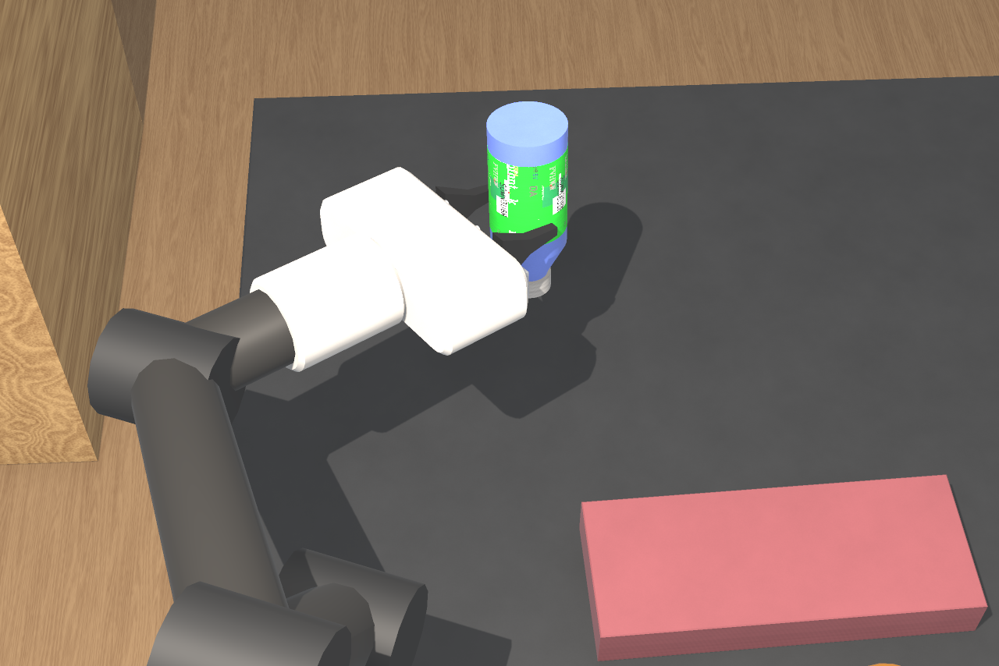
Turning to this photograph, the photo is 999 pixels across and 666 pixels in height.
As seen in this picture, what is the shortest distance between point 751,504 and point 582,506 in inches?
4.54

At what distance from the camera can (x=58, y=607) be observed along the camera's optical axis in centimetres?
185.8

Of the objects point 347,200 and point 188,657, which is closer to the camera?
point 188,657

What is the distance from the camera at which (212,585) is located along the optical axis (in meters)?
0.689

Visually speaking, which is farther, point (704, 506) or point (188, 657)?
point (704, 506)

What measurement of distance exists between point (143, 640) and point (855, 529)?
106.1cm

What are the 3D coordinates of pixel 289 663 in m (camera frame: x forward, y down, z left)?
(0.647, 0.139, 0.088)

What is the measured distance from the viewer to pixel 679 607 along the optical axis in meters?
1.001

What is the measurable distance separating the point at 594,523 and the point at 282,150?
1.502 ft

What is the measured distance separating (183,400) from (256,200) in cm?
46.0

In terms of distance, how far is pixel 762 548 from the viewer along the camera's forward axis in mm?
1027

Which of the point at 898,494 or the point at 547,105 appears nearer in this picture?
the point at 547,105

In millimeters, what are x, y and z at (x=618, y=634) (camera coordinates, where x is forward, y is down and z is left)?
(989, 194, -76)

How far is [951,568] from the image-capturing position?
1018 millimetres

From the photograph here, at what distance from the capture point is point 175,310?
213.6 centimetres

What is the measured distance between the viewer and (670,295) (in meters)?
1.206

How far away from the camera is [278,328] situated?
0.908m
